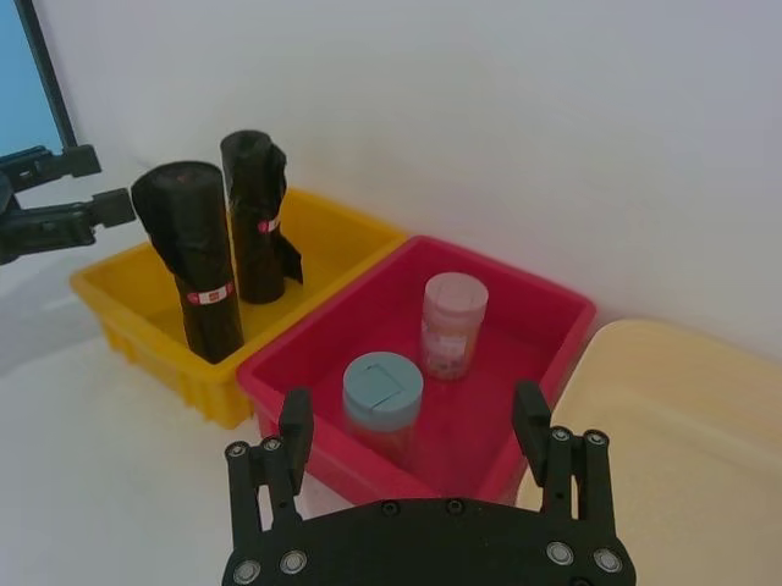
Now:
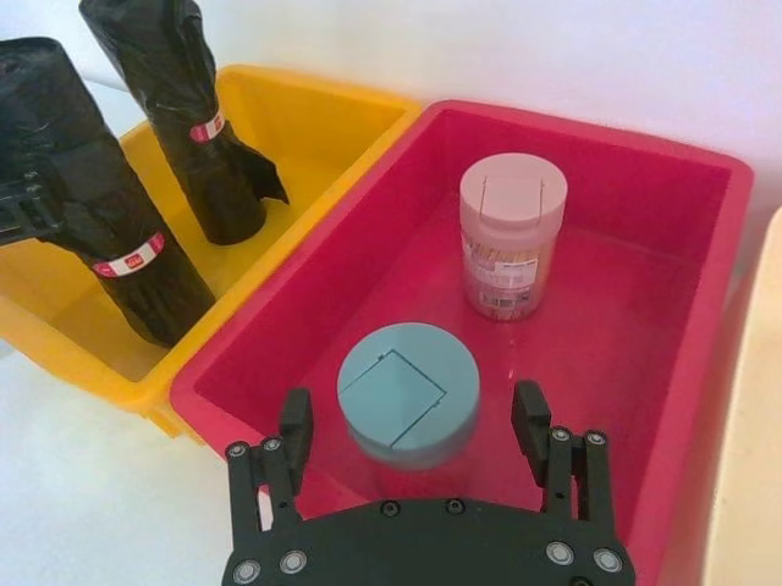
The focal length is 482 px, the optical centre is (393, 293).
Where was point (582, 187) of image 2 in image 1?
[497, 299]
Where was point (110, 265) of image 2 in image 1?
[199, 295]
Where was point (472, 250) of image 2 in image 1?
[427, 328]
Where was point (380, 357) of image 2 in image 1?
[369, 367]
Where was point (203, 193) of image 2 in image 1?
[251, 265]
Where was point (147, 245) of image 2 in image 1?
[224, 288]
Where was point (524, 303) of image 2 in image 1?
[456, 369]
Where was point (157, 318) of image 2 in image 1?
[211, 339]
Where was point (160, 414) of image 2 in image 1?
[211, 397]
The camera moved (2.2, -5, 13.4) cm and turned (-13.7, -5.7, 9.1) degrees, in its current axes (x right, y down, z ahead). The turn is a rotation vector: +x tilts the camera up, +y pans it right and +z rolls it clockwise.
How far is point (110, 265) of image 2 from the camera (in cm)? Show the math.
In image 1: (199, 295)
Lens distortion: small
With the camera's turn undone = (199, 295) rotated by (13.7, 5.7, -9.1) degrees = (243, 207)
Disparity in x = 243 − 110 = 133 px
Pixels from centre = 243 − 393 = -150 px
Depth = (focal length × move right − pixels from centre × move ahead) / disparity = (482 × 2.2 − (-150) × 13.4) / 133 = (1060.4 − (-2010)) / 133 = 3070.4 / 133 = 23.1 cm
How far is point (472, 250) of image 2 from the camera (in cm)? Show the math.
In image 1: (427, 328)
Lens distortion: small
With the camera's turn undone = (427, 328) rotated by (13.7, 5.7, -9.1) degrees = (472, 202)
Disparity in y = 202 − 250 = -48 px
Pixels from centre = 202 − 293 = -91 px
Depth = (focal length × move down − pixels from centre × move ahead) / disparity = (482 × (-5) − (-91) × 13.4) / (-48) = (-2410 − (-1219.4)) / (-48) = -1190.6 / (-48) = 24.8 cm
